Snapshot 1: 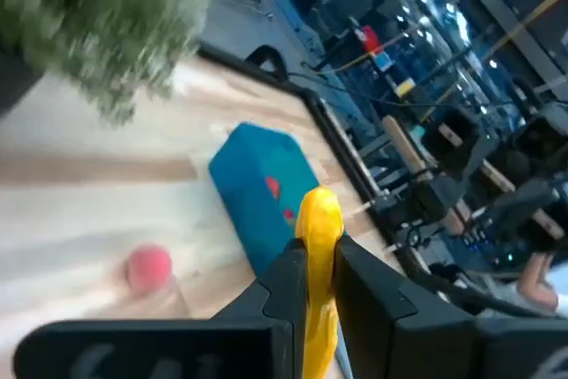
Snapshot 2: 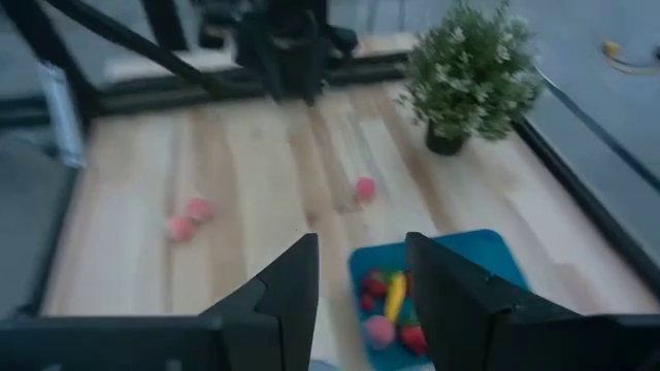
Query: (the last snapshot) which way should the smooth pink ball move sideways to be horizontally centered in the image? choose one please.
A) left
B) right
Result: B
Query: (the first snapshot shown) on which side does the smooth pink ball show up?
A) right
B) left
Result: B
